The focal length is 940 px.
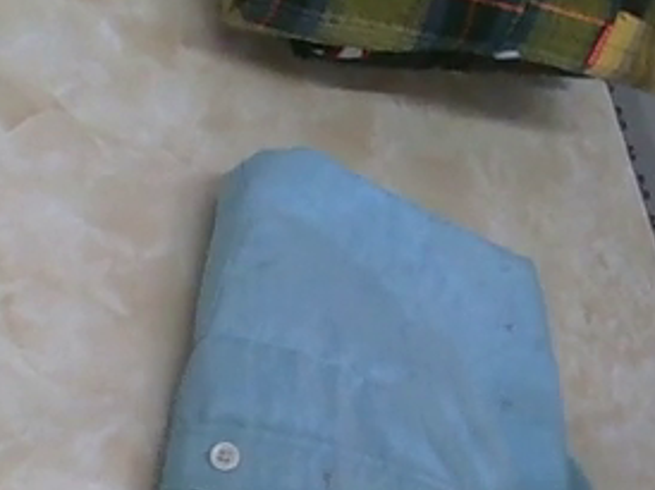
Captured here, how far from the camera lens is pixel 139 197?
16.53 inches

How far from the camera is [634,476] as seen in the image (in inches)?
24.11

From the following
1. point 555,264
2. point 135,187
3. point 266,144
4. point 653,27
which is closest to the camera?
point 135,187

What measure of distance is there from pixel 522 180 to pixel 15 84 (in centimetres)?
35.0

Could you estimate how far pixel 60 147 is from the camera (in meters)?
0.400

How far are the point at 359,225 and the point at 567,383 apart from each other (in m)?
0.233

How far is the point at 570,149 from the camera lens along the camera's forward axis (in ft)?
2.247

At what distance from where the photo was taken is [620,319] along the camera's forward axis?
25.93 inches

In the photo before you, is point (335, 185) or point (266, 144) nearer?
point (335, 185)

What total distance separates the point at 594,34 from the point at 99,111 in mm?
268

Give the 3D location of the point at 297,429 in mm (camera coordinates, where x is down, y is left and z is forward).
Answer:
(75, 12, 382)

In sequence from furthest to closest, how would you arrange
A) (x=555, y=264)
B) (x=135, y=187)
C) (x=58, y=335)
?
(x=555, y=264)
(x=135, y=187)
(x=58, y=335)

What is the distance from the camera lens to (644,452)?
0.628m

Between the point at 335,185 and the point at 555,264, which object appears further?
the point at 555,264

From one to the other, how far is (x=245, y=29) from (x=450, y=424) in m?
0.228

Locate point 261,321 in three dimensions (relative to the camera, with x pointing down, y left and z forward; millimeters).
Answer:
(32, 28, 395)

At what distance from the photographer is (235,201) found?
0.414 meters

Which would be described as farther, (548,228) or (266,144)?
(548,228)

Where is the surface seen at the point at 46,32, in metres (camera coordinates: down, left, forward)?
(-0.094, 0.125, 0.415)

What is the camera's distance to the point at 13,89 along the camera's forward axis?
1.288ft

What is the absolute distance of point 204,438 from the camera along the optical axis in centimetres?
36.7

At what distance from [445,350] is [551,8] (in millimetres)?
185

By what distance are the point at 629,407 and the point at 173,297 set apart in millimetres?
353
